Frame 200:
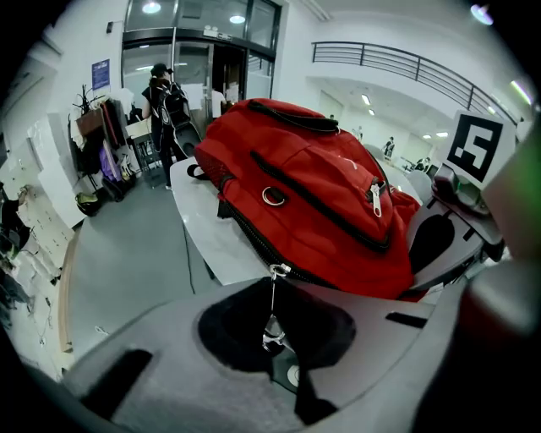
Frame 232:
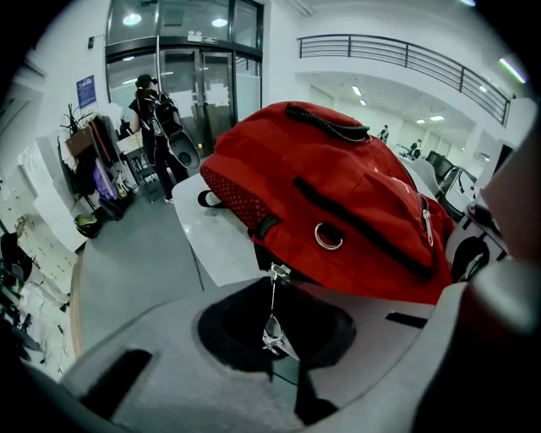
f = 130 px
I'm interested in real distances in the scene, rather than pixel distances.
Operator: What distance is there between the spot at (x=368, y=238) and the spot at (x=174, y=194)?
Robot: roughly 31.6 cm
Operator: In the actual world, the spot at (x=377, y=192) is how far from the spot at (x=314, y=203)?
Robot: roughly 6.3 cm
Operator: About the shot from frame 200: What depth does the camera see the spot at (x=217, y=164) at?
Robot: roughly 16.8 cm
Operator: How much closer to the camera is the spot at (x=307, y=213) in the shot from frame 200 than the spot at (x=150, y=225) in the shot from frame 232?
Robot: 100.2 cm
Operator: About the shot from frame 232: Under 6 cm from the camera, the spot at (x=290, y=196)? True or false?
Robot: false
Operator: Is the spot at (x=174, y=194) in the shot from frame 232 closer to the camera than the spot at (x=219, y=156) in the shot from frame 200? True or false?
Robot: false
